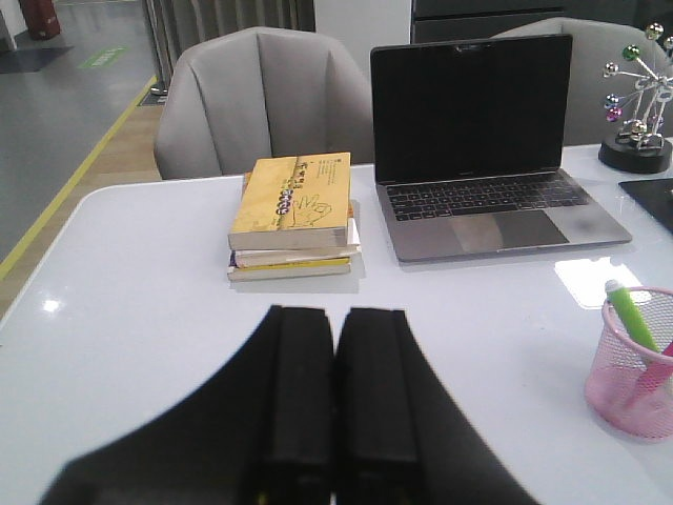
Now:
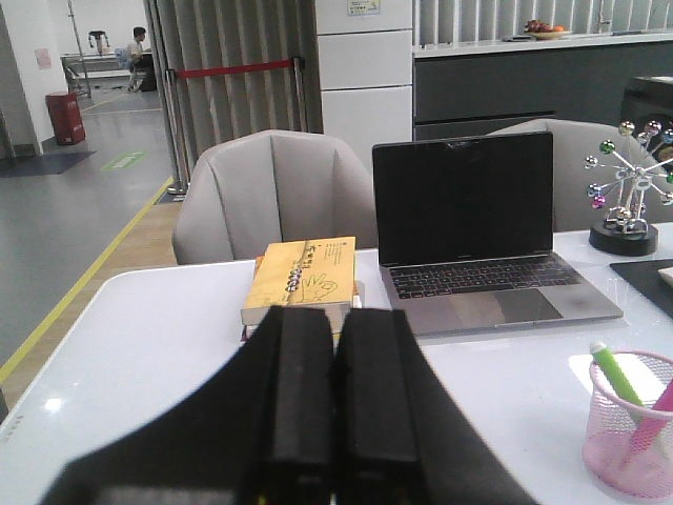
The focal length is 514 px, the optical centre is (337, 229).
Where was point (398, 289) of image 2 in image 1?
[395, 210]
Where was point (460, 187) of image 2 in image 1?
[466, 98]
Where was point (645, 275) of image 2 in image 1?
[655, 194]
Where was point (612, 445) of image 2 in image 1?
[619, 386]
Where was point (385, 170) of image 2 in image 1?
[385, 77]
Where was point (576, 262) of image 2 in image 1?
[585, 180]
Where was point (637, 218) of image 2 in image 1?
[654, 132]
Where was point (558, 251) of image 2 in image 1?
[567, 169]
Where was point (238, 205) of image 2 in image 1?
[223, 113]
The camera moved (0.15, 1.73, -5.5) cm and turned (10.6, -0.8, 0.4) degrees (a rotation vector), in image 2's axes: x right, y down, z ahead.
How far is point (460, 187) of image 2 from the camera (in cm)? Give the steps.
Same point in image 1: (466, 98)
Lens distortion: small
With the camera's turn undone = (466, 98) rotated by (-10.6, 0.8, -0.4) degrees = (469, 195)
Disparity in x = 469 − 460 = 9 px, too small to triangulate
Depth ≈ 85.3 cm
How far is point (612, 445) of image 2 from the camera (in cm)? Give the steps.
Same point in image 1: (619, 386)
Lens distortion: small
With the camera's turn undone = (619, 386) rotated by (-10.6, 0.8, -0.4) degrees = (653, 497)
Disparity in y = 497 − 445 = 52 px
Pixels from centre = 497 − 229 = 268 px
Depth = (focal length × move down − pixels from centre × move ahead) / disparity = (514 × 1.73 − 268 × (-5.5)) / 52 = (889.22 − (-1474)) / 52 = 2363.22 / 52 = 45.4 cm
